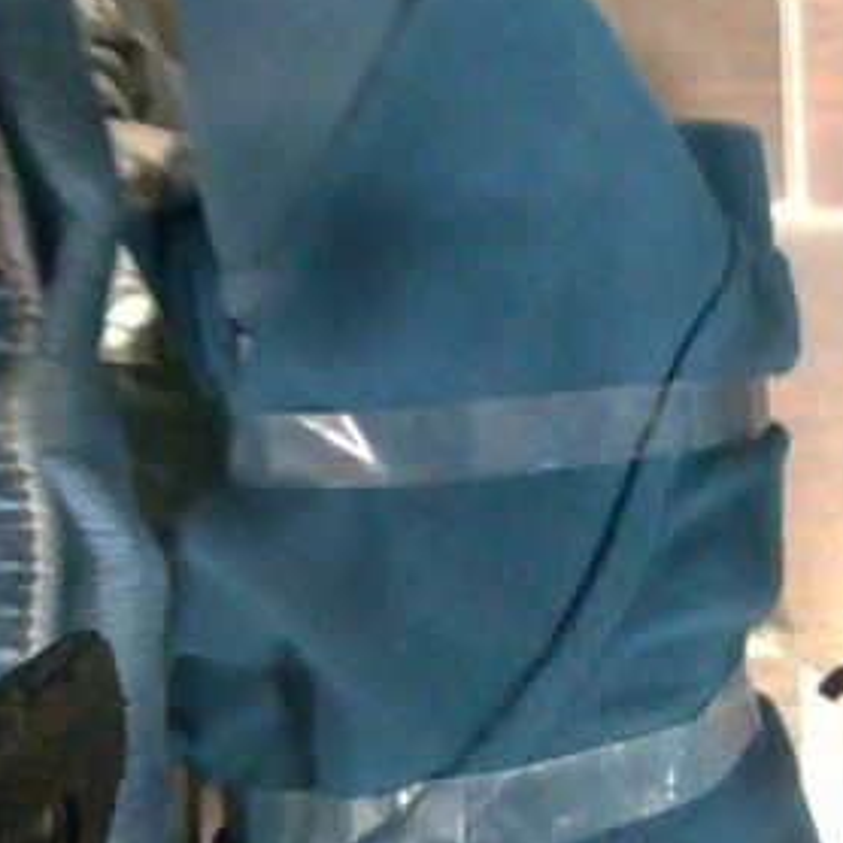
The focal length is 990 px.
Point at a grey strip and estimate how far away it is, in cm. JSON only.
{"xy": [492, 438], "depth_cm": 16.4}
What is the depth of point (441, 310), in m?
0.164
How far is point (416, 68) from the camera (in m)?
0.164
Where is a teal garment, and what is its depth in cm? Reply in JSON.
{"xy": [465, 238], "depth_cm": 16.5}
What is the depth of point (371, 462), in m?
0.165
